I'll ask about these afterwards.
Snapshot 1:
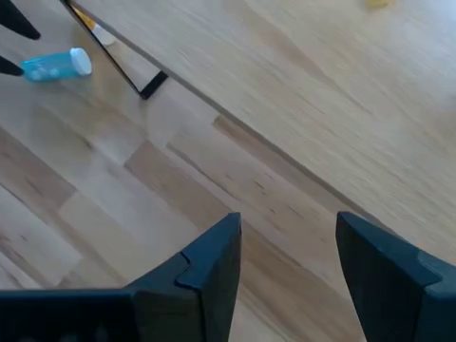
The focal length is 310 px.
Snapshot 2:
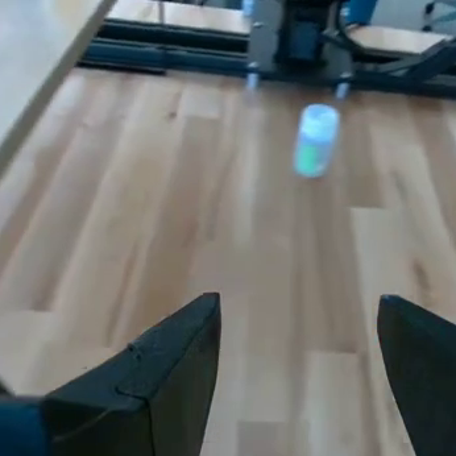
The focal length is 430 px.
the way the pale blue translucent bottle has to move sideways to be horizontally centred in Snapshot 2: left.
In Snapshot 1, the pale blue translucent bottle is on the left.
